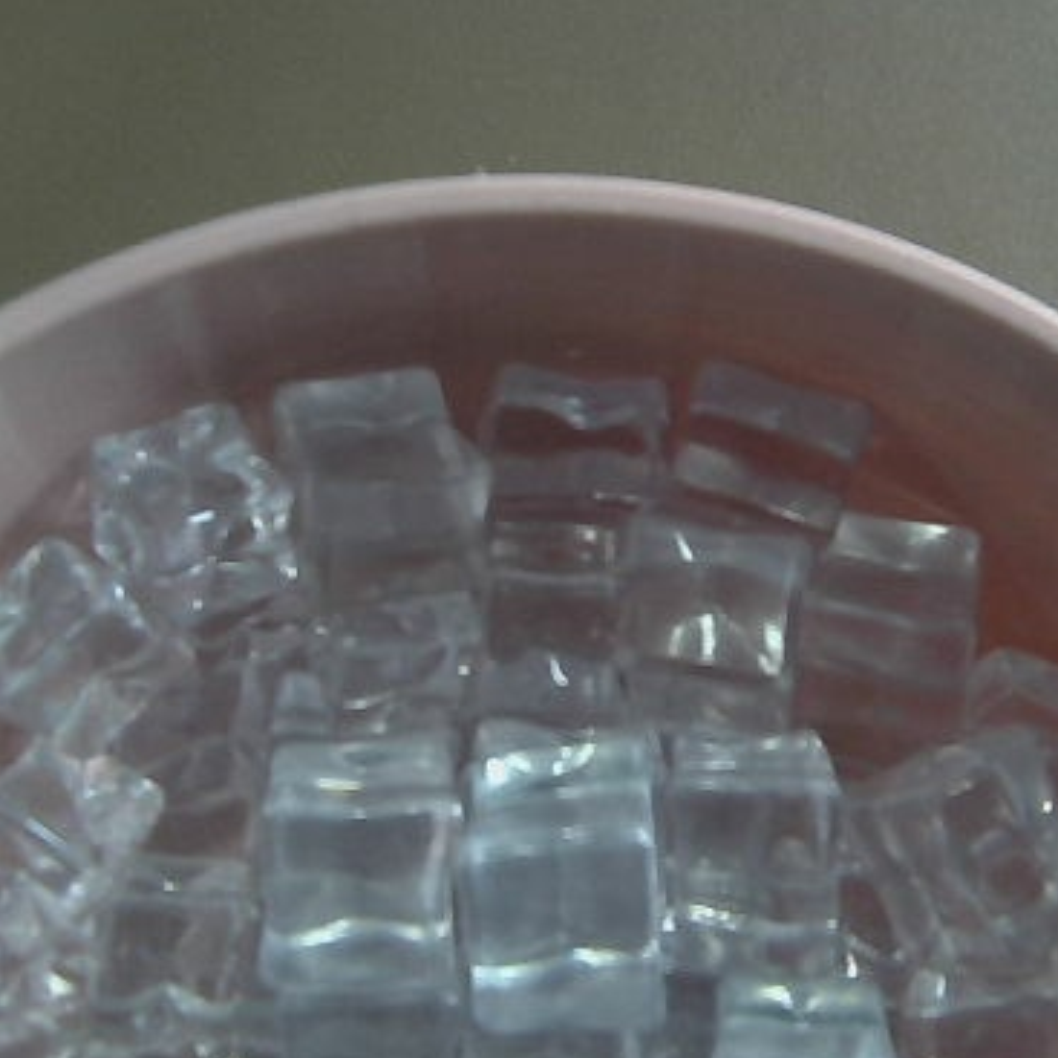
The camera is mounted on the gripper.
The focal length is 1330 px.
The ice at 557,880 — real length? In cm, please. 3.5 cm
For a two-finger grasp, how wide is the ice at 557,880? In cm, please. 2.4 cm
